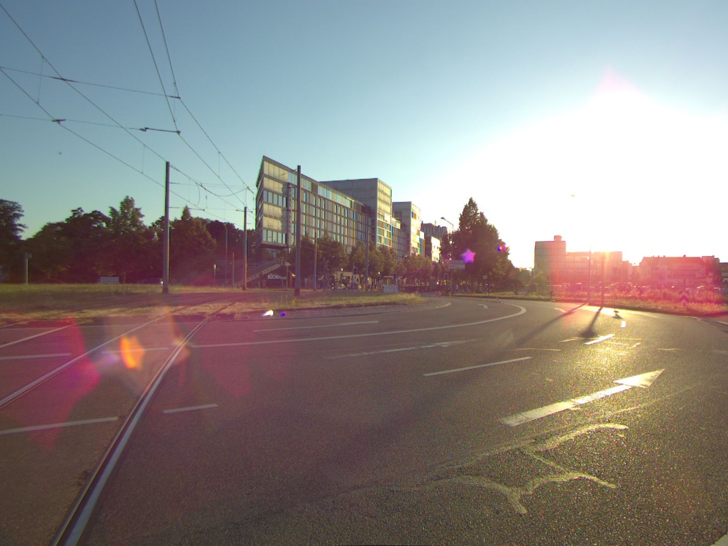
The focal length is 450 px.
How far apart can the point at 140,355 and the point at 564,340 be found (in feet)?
30.9

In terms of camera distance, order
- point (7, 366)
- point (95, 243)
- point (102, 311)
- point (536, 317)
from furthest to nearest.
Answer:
point (95, 243) > point (536, 317) > point (102, 311) > point (7, 366)

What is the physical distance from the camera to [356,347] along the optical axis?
9.26 m

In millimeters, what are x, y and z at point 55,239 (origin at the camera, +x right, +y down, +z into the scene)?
(-43284, -4581, 65436)

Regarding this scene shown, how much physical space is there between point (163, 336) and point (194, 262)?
65.9 metres

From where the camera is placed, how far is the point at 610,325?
15.4 m

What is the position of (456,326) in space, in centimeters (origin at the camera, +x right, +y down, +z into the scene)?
(279, 155, 1331)

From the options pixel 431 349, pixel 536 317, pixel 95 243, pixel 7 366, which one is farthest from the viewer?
pixel 95 243

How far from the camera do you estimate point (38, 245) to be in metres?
64.8

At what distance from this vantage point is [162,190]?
31083 mm

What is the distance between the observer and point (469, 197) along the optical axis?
73.8 meters

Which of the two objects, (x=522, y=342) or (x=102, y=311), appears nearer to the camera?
(x=522, y=342)

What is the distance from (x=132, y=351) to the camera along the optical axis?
8267 millimetres

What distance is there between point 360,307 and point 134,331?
383 inches

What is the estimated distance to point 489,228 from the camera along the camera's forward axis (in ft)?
232

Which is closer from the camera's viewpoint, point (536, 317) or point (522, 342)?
point (522, 342)

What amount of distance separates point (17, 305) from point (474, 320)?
15.4 metres

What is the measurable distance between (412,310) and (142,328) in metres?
10.7

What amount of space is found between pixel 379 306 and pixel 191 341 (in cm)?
1118

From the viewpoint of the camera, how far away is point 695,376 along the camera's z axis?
7.00 meters

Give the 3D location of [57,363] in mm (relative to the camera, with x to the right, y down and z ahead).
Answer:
(-4889, 1392, 7413)

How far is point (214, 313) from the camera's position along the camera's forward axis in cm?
1491

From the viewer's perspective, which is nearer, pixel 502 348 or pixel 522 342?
pixel 502 348
